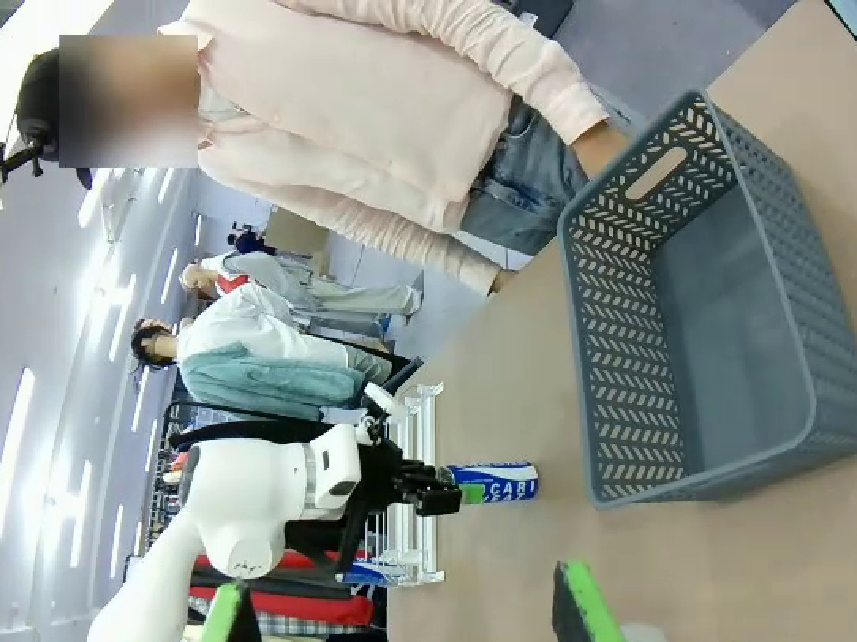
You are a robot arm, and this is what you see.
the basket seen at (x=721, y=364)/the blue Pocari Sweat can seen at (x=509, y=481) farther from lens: blue Pocari Sweat can
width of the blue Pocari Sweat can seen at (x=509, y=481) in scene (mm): 51
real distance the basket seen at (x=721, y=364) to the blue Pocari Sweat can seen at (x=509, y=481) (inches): 12.7
